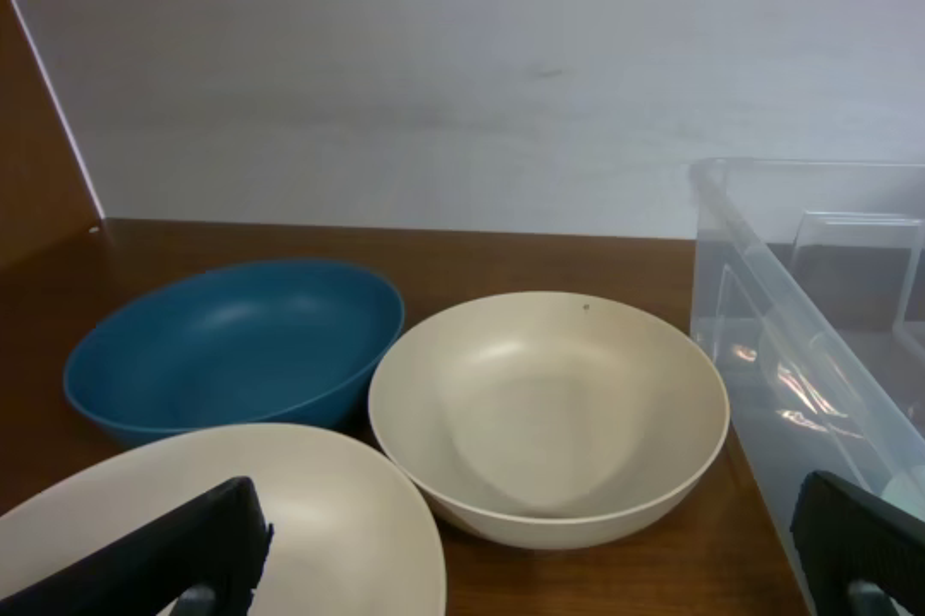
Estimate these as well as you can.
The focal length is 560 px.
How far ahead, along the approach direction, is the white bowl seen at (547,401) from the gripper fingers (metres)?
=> 0.241 m
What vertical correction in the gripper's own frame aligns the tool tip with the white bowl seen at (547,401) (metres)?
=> 0.150 m down
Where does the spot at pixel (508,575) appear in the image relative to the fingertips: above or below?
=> below
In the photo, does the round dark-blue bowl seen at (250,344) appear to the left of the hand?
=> yes
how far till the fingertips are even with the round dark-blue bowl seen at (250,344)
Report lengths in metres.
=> 0.302 m
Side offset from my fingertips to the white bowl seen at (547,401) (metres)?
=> 0.007 m to the right
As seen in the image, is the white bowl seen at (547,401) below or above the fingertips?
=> above
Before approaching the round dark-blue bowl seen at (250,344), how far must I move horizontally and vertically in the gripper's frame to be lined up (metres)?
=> 0.222 m to the left, 0.142 m down
